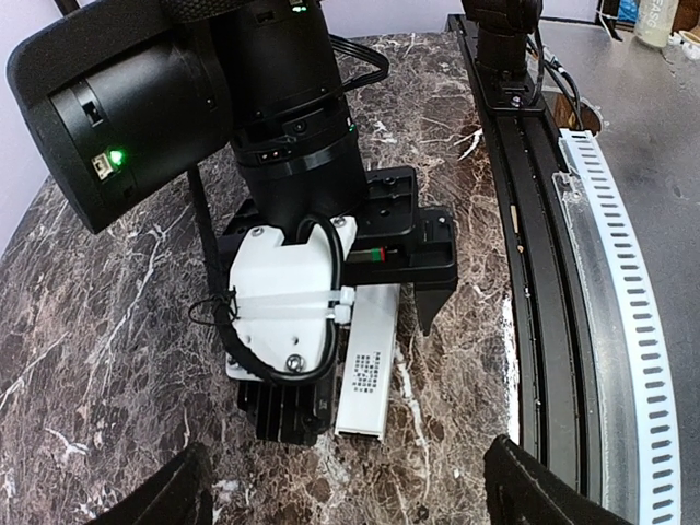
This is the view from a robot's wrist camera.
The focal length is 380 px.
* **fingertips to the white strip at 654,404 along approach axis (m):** 0.069
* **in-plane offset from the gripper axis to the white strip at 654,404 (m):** 0.218 right; 0.079 down
